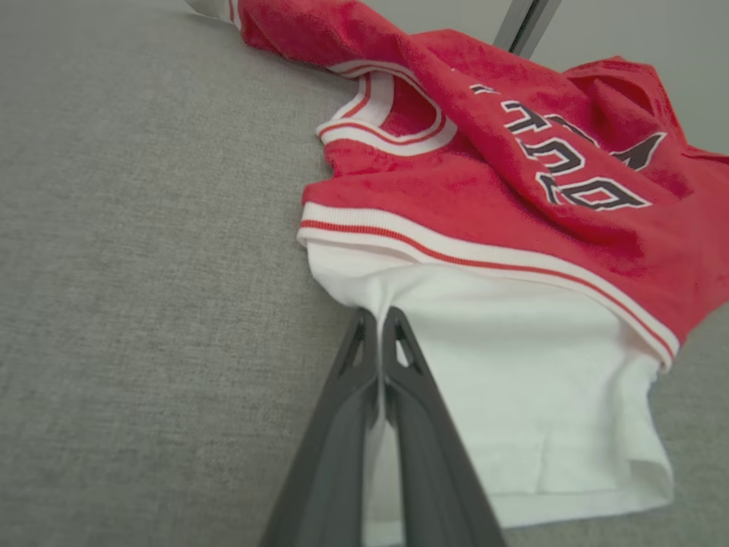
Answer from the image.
Question: In this image, which is closer: pixel 721,264 or pixel 345,207?
Answer: pixel 345,207

Question: Going by depth from the camera, is the garment seen at 509,213 the nearer one relative to pixel 585,23?
Answer: yes

Question: distance from camera to pixel 332,227?
Answer: approx. 14.9cm

Question: I need to know which of pixel 559,24 and pixel 684,307 is farther from the camera.
Answer: pixel 559,24

Question: What's the camera's distance to pixel 358,105?
Answer: approx. 21.3cm

Question: Please give distance of the garment seen at 509,213 from pixel 358,105.
Answer: approx. 10.4cm

